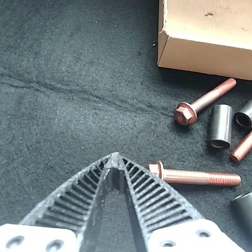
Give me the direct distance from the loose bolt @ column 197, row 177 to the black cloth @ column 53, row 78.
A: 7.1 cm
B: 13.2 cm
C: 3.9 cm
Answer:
B
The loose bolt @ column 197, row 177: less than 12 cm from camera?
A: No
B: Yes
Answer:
A
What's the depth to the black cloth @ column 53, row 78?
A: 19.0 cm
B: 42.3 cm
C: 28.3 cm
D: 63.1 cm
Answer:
A
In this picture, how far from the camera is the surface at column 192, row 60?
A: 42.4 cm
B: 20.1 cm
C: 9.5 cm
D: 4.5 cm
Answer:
B
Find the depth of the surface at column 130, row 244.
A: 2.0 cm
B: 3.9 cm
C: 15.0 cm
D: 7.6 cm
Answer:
C
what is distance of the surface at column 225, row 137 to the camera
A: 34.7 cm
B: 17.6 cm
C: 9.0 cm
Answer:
B
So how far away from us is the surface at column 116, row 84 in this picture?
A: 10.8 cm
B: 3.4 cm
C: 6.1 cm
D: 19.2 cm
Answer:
D
